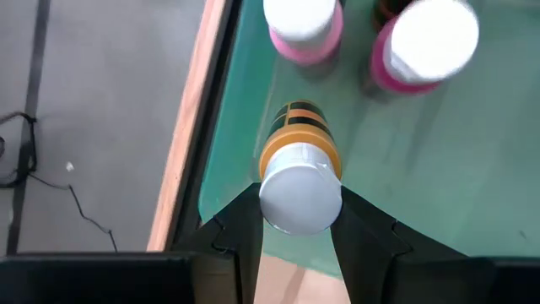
(1) How wide do my fingers need to spread to hold the white cap seen at (300, 187)?
Solution: 2.6 centimeters
(2) Give me the range from the camera to the white cap seen at (300, 187).
Solution: 8.9 centimeters
